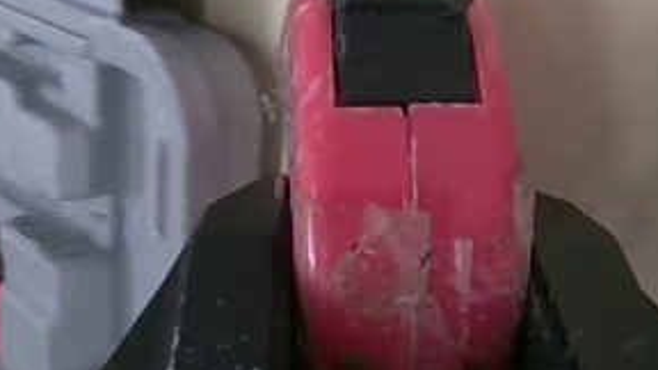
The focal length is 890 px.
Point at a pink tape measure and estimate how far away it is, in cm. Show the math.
Location: (400, 243)
Edges: (290, 217), (526, 207)
Span in the image = sqrt((526 - 290)^2 + (217 - 207)^2) = 236 px
Physical span ≈ 1.8 cm
Depth = focal length * physical span / span in the image = 890 * 1.8 / 236 = 6.8 cm
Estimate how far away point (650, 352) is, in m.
0.063
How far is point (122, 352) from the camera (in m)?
0.066
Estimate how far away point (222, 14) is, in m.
0.145
